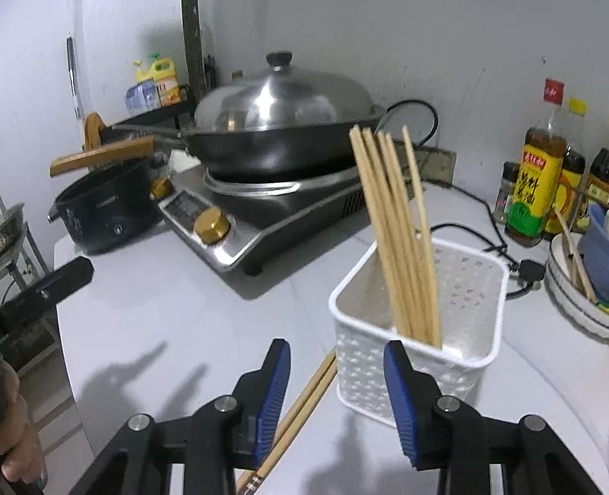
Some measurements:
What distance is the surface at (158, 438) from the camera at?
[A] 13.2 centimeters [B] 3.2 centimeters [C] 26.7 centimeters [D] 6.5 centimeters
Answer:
[D] 6.5 centimeters
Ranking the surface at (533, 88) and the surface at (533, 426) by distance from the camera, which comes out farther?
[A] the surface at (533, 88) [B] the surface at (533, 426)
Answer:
[A] the surface at (533, 88)
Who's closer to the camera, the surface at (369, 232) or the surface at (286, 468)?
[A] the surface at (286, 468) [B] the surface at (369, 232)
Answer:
[A] the surface at (286, 468)
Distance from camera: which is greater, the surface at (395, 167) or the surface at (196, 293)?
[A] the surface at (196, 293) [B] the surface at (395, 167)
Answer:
[A] the surface at (196, 293)
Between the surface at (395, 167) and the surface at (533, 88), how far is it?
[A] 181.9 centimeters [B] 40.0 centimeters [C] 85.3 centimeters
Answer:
[B] 40.0 centimeters
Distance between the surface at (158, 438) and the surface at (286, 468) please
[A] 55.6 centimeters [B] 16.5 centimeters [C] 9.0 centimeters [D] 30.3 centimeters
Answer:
[B] 16.5 centimeters
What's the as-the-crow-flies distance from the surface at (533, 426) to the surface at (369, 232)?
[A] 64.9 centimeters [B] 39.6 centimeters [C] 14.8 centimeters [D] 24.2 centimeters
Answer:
[B] 39.6 centimeters
